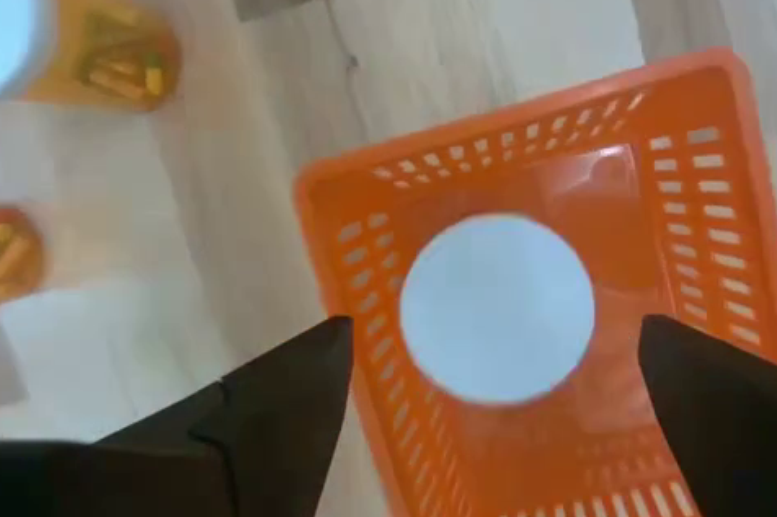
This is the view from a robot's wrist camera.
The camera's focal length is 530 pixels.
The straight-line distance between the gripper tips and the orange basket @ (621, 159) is 9.7 centimetres.
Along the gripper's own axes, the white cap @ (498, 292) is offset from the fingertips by 0.1 centimetres right, 0.4 centimetres up and 1.1 centimetres forward.
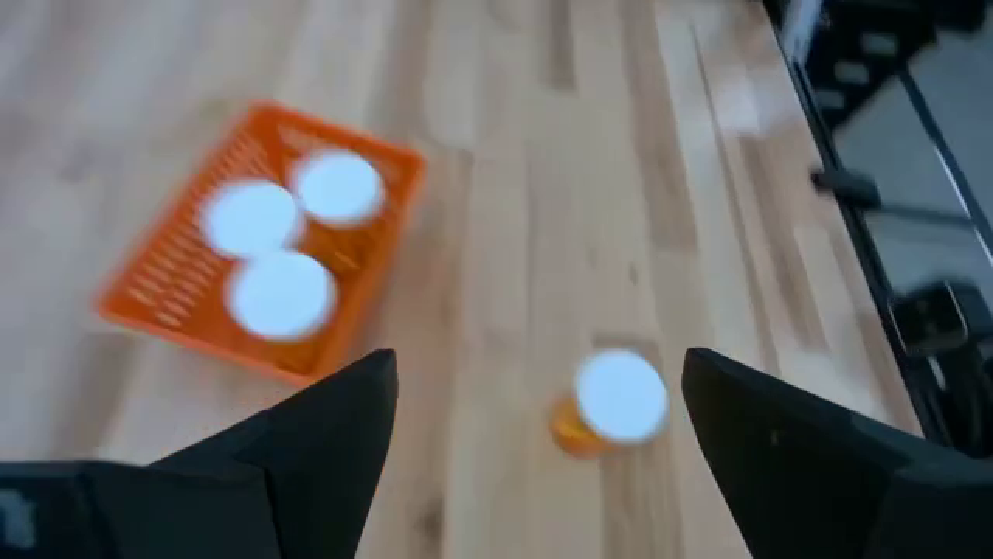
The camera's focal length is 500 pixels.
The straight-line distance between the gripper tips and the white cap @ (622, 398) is 14.6 centimetres.
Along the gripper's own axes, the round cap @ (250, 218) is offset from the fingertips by 13.5 centimetres left, 0.1 centimetres up and 14.9 centimetres forward.
